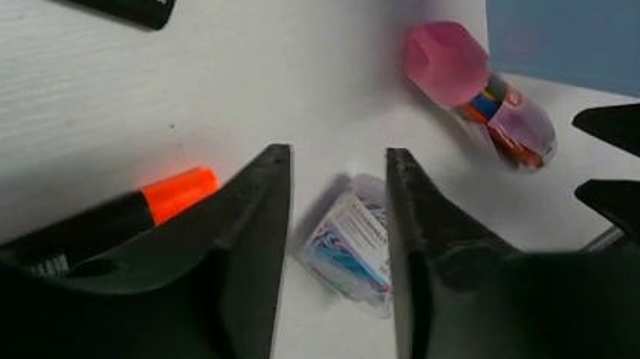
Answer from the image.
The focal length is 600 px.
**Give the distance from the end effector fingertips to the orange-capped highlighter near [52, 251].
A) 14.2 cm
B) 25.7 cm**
A

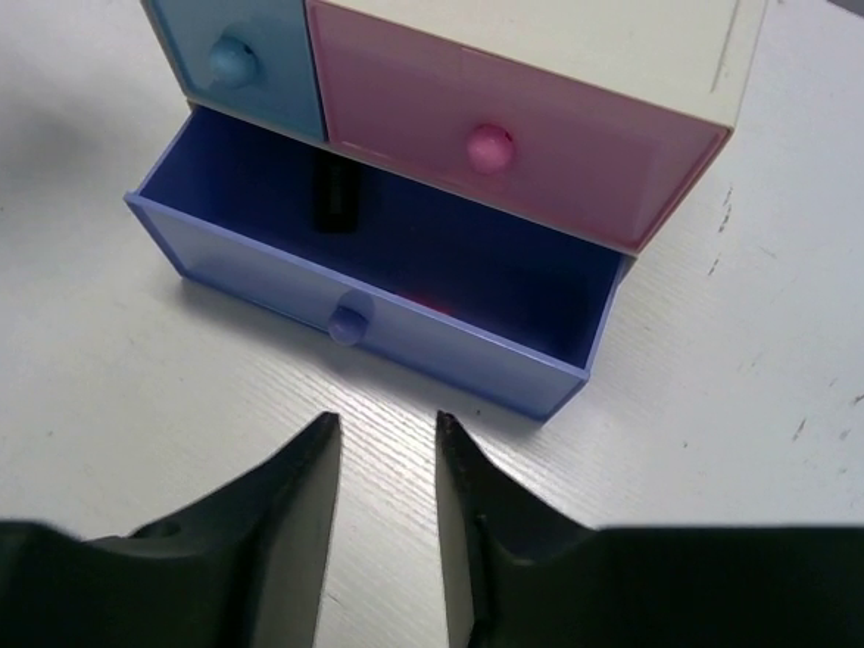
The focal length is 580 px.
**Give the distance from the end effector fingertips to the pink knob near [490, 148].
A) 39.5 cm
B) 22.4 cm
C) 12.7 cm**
C

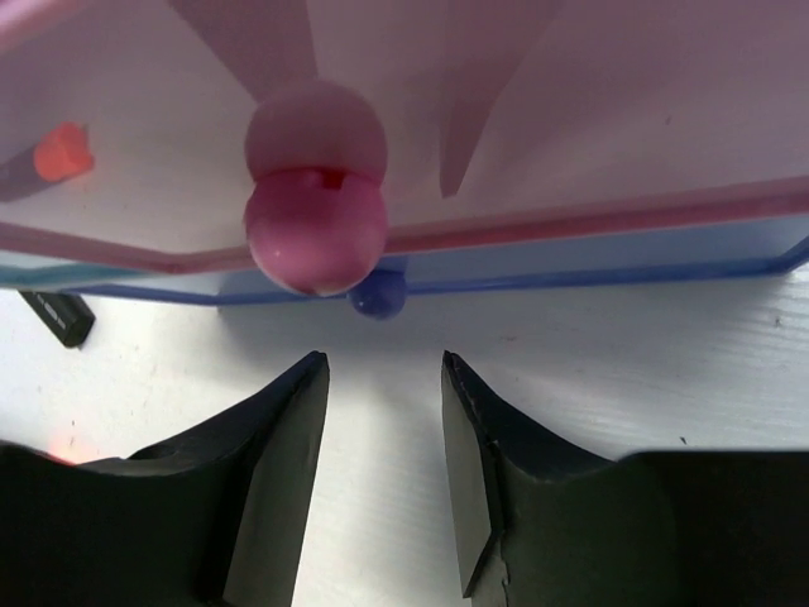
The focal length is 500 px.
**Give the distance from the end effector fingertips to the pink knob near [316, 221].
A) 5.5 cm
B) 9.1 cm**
B

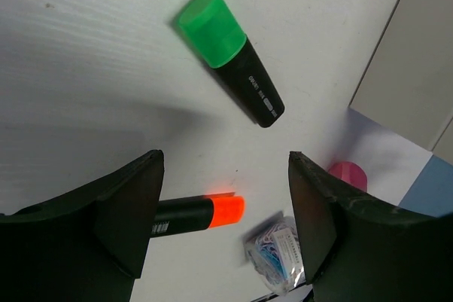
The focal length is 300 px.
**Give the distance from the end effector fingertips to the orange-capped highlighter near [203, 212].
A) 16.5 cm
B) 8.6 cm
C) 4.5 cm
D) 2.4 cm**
B

